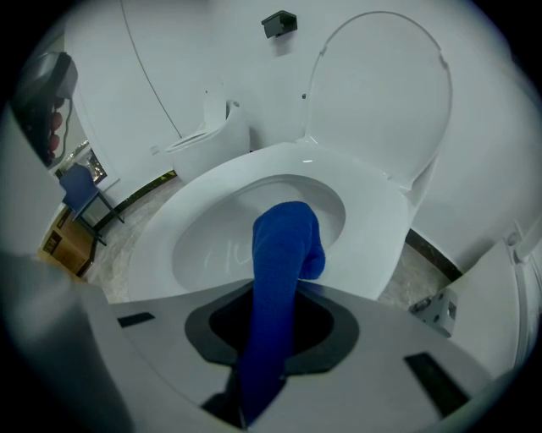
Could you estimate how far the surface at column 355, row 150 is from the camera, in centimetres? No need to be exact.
Its depth is about 26 cm.
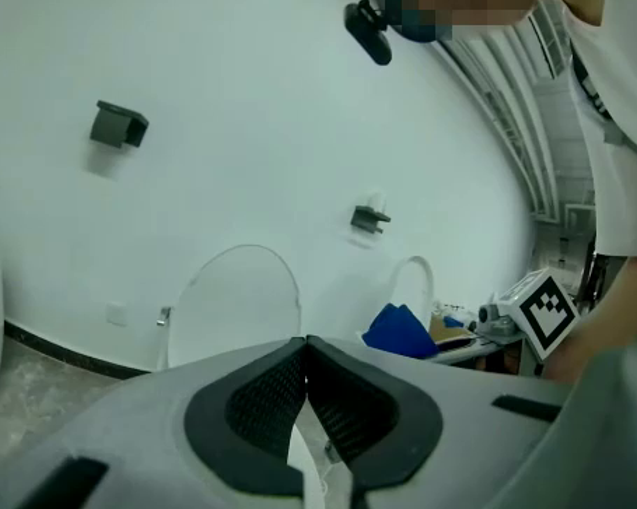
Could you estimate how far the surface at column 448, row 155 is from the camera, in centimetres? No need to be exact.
Its depth is about 129 cm.
